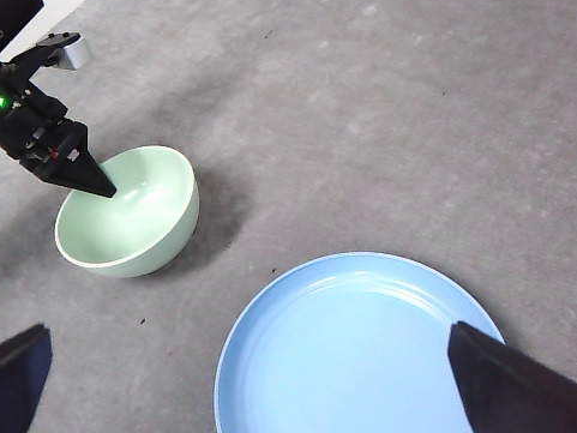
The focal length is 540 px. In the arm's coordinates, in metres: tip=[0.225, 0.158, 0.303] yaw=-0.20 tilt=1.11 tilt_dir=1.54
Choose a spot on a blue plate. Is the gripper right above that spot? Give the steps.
Blue plate: pixel (337, 403)
Spot straight below the gripper: below the image
Error right in the image: about -0.023 m
Error up in the image: about 0.086 m
Image right, in the arm's axes = (cos(yaw), sin(yaw)) = (cos(-0.20), sin(-0.20)) = (0.980, -0.199)
Image up, in the arm's axes = (-sin(yaw), cos(yaw)) = (0.199, 0.980)
Move = error right * image right + error up * image up = -0.023 * (0.980, -0.199) + 0.086 * (0.199, 0.980) = (-0.005, 0.089) m
Goal = tip + move = (0.225, 0.158) + (-0.005, 0.089) = (0.220, 0.247) m
Length of the move = sqrt((-0.005)^2 + 0.089^2) = 0.089 m
Lined up (within 0.02 m)? 0.089 >= 0.02, so no
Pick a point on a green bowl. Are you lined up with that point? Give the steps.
Green bowl: pixel (124, 235)
Spot straight below the gripper: below the image
Error right in the image: about -0.210 m
Error up in the image: about 0.264 m
Image right, in the arm's axes = (cos(yaw), sin(yaw)) = (cos(-0.20), sin(-0.20)) = (0.980, -0.199)
Image up, in the arm's axes = (-sin(yaw), cos(yaw)) = (0.199, 0.980)
Move = error right * image right + error up * image up = -0.210 * (0.980, -0.199) + 0.264 * (0.199, 0.980) = (-0.153, 0.301) m
Goal = tip + move = (0.225, 0.158) + (-0.153, 0.301) = (0.072, 0.459) m
Length of the move = sqrt((-0.153)^2 + 0.301^2) = 0.338 m
Lined up (within 0.02 m)? 0.338 >= 0.02, so no
